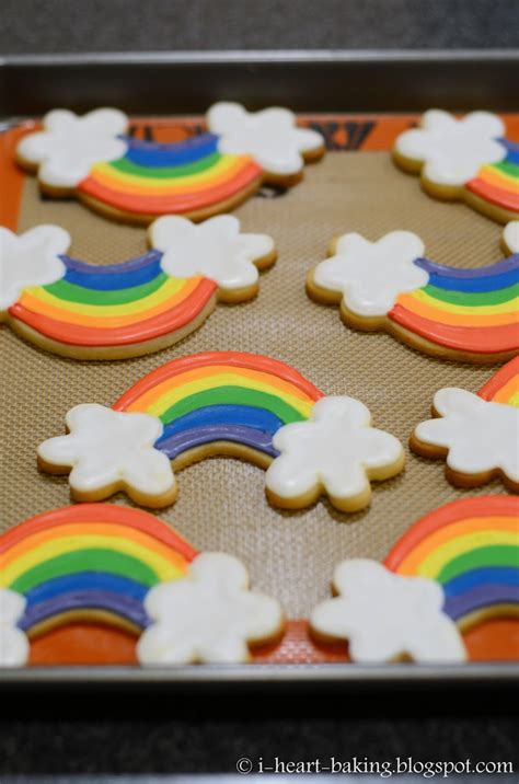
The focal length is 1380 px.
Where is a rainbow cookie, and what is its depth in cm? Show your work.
Pixel: (226, 427)
Edges: (42, 444), (400, 444)
Span in pixels = 400 − 42 = 358 px
Real span ≈ 10.8 cm
Depth = focal length × real span ÷ span in pixels = 1380 × 10.8 ÷ 358 = 41.6 cm
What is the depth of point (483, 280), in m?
0.455
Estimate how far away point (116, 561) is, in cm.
39.3
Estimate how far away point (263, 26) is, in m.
0.570
